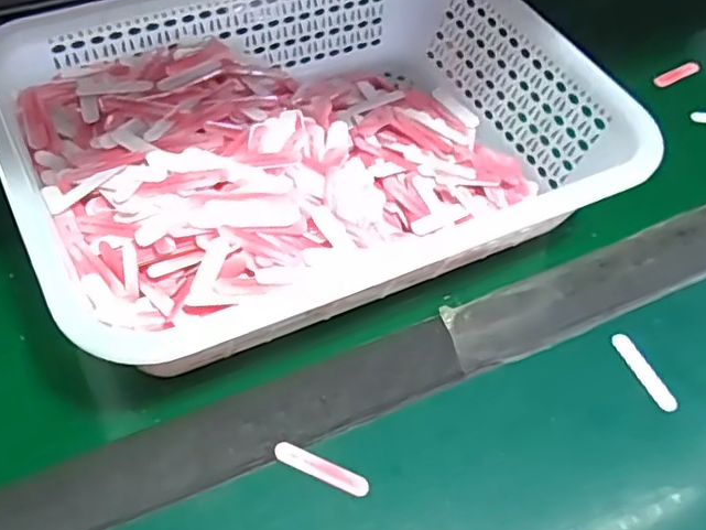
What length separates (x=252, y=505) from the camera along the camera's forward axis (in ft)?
1.021

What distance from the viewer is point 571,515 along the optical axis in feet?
1.116

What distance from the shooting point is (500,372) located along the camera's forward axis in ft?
1.249

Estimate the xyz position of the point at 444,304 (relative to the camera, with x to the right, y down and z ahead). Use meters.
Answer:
(0.055, 0.025, 0.406)

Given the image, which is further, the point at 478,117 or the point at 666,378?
the point at 478,117

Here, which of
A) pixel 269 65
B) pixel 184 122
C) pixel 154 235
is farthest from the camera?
pixel 269 65

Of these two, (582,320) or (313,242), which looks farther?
(582,320)

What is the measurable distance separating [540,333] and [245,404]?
184 mm

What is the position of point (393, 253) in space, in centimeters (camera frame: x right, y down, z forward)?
(2.2, -0.6, 37.3)

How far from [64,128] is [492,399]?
300 millimetres

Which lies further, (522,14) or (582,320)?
(522,14)

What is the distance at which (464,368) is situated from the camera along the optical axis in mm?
382

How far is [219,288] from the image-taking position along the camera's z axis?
12.65 inches

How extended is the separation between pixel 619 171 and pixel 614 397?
13.3 cm

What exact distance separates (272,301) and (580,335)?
0.195m

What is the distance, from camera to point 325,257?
349 mm

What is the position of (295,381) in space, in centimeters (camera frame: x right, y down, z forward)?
(-3.3, 6.6, 36.1)

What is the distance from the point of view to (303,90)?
19.84 inches

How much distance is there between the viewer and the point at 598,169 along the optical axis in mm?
440

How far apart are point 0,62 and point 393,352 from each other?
11.79 inches

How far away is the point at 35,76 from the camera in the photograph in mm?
408

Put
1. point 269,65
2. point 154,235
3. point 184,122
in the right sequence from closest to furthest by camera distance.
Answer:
point 154,235
point 184,122
point 269,65

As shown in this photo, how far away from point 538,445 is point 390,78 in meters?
0.317
